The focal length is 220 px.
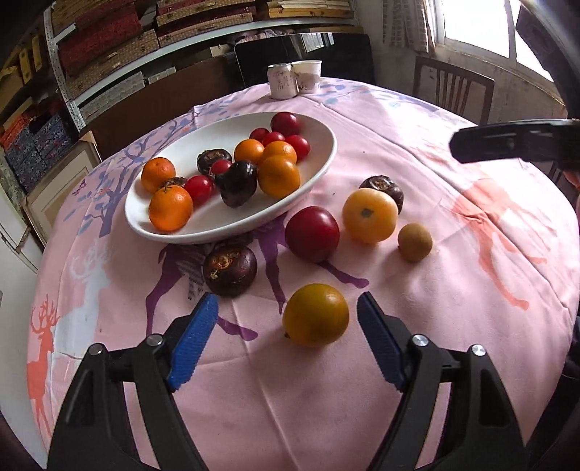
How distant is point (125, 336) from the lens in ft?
0.465

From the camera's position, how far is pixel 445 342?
104 mm

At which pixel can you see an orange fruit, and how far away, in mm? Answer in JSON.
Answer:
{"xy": [316, 314], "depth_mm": 109}

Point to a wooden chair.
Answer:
(452, 91)

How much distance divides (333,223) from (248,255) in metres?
0.065

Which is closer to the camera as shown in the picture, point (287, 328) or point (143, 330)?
point (287, 328)

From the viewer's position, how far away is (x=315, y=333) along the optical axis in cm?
10.8

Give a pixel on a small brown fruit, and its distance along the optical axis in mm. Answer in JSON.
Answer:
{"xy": [414, 242], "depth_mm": 139}

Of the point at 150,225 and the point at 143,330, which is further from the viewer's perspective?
the point at 150,225

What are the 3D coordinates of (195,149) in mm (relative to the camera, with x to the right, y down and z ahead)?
(-139, -136, 300)

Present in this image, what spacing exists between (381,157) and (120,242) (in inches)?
13.28

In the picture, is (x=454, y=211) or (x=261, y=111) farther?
(x=261, y=111)

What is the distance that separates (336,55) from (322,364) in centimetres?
156.4

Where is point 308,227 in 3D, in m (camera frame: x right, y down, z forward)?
(0.014, -0.007, 0.148)

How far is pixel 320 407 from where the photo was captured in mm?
99

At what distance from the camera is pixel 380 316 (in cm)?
8.6

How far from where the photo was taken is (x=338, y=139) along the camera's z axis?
284mm

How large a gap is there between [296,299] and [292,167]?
11.7 cm

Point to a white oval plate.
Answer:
(318, 171)

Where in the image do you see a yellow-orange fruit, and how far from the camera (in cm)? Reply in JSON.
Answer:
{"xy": [371, 215], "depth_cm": 15.0}

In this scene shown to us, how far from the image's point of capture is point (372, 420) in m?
0.087

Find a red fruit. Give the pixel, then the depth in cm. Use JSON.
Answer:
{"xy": [311, 234], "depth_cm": 14.6}

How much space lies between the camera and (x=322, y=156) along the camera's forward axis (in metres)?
0.220
